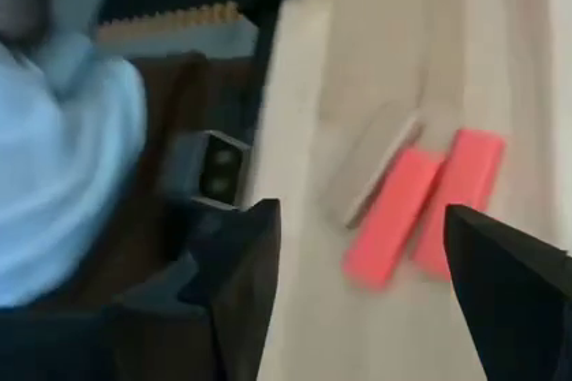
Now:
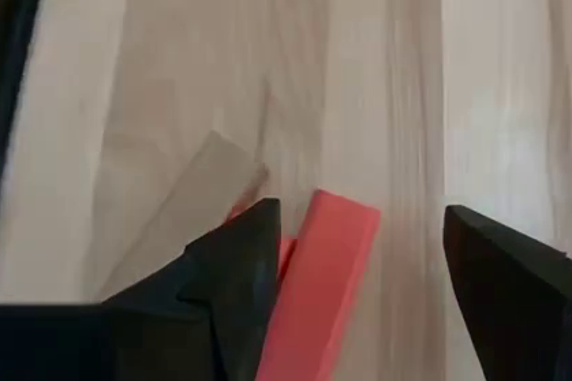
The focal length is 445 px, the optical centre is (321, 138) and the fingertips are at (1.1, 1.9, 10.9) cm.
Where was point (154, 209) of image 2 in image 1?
[348, 152]
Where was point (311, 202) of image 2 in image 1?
[455, 138]
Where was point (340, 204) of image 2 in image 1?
[475, 135]
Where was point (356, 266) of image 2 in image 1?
[488, 175]
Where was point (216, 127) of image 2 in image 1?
[388, 96]
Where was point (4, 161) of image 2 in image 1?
[256, 128]
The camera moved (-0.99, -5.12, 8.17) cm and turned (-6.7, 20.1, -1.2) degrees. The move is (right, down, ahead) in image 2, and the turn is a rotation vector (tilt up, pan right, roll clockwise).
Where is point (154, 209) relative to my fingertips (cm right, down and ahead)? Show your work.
Same point in image 1: (348, 152)
Lens distortion: small
Without the rotation = (348, 152) rotated by (6.7, -20.1, 1.2) degrees = (188, 98)
Disparity in y = 98 - 209 = -111 px
Pixels from centre = 98 - 138 = -40 px
Depth = (focal length * move down - pixels from centre * move ahead) / disparity = (445 * (-5.12) - (-40) * 8.17) / (-111) = (-2278.4 - (-326.8)) / (-111) = -1951.6 / (-111) = 17.6 cm
Right of the camera = (x - centre x) * depth / focal length = (154 - 321) * 17.6 / 445 = -6.6 cm
Down from the camera = (y - centre y) * depth / focal length = (209 - 138) * 17.6 / 445 = 2.8 cm
From the fingertips = (right, down, depth) - fingertips = (-6.6, 2.8, 17.6) - (1.1, 1.9, 10.9) = (-7.7, 0.9, 6.7) cm
If I closed now, would that point be between the fingertips? no
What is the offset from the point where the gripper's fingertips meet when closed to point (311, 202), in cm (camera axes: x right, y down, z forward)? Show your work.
Same point in image 1: (455, 138)
Lens distortion: small
Without the rotation = (455, 138) rotated by (6.7, -20.1, 1.2) degrees = (296, 87)
Disparity in y = 87 - 202 = -115 px
Pixels from centre = 87 - 138 = -51 px
Depth = (focal length * move down - pixels from centre * move ahead) / disparity = (445 * (-5.12) - (-51) * 8.17) / (-115) = (-2278.4 - (-416.67)) / (-115) = -1861.73 / (-115) = 16.2 cm
Right of the camera = (x - centre x) * depth / focal length = (311 - 321) * 16.2 / 445 = -0.4 cm
Down from the camera = (y - centre y) * depth / focal length = (202 - 138) * 16.2 / 445 = 2.3 cm
From the fingertips = (right, down, depth) - fingertips = (-0.4, 2.3, 16.2) - (1.1, 1.9, 10.9) = (-1.5, 0.4, 5.3) cm
If I closed now, would that point be between the fingertips? no
